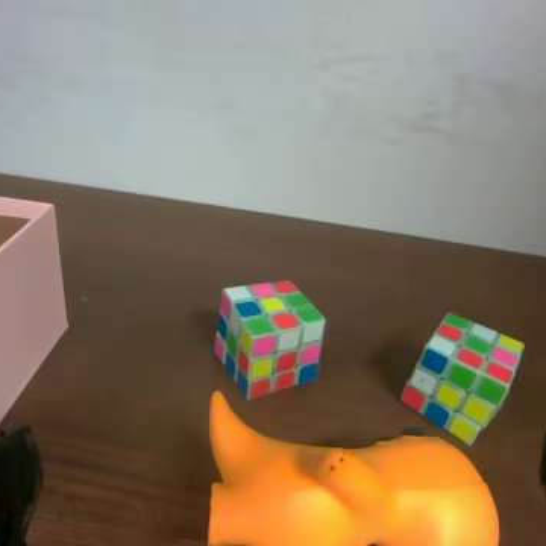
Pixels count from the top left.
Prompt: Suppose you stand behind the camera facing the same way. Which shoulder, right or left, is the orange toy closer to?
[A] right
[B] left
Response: [A] right

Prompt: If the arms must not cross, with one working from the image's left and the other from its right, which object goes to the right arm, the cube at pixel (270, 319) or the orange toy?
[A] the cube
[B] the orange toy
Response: [B] the orange toy

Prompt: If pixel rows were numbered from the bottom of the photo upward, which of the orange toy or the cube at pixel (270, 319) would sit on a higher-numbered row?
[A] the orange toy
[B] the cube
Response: [B] the cube

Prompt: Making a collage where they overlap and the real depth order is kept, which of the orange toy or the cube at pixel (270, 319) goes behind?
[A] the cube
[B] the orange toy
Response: [A] the cube

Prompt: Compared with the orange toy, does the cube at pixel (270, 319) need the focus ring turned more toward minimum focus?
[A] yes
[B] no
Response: [B] no

